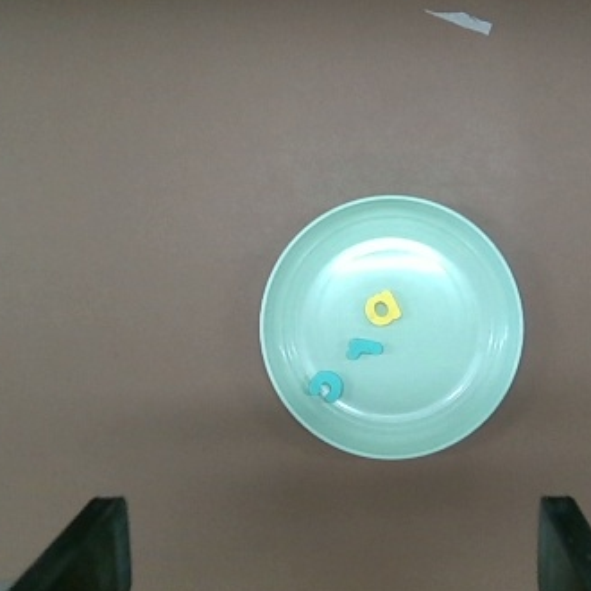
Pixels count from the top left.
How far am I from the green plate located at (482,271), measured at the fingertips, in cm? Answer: 37.9 cm
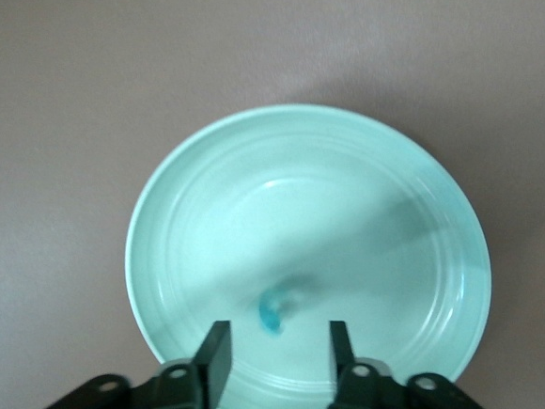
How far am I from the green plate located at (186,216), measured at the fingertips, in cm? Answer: 9.0 cm
